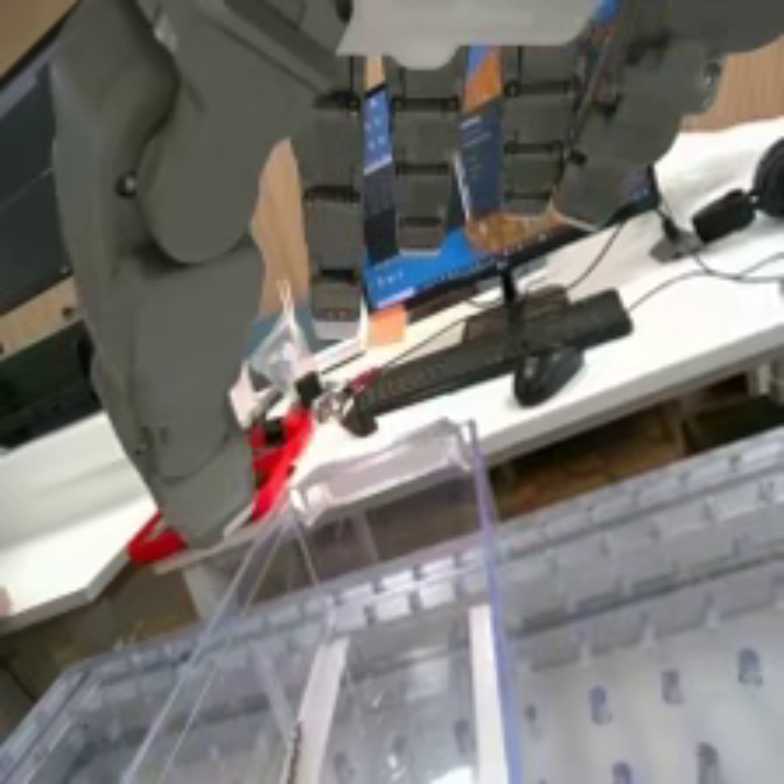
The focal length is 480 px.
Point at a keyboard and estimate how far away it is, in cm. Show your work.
Position in the image: (491, 348)
Endpoints: (355, 400), (617, 300)
Size in the image = sqrt((617 - 355)**2 + (400 - 300)**2) = 280 px
Physical size ~ 43.6 cm
Depth = focal length * physical size / size in the image = 480 * 43.6 / 280 = 74.7 cm
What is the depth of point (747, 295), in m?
0.596
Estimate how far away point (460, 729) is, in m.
0.185
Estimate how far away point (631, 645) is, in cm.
19.0
